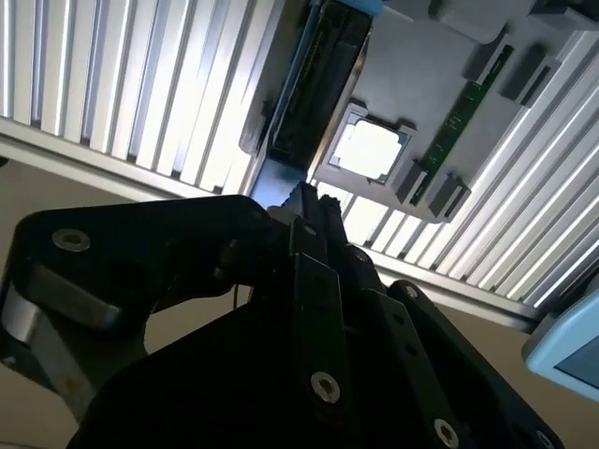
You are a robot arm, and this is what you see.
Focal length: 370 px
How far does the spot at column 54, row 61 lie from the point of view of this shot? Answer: approx. 0.287 meters
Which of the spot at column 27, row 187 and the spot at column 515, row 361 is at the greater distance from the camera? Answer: the spot at column 515, row 361
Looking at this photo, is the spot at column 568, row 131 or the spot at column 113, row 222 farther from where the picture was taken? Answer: the spot at column 568, row 131
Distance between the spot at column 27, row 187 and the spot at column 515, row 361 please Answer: approx. 0.601 meters
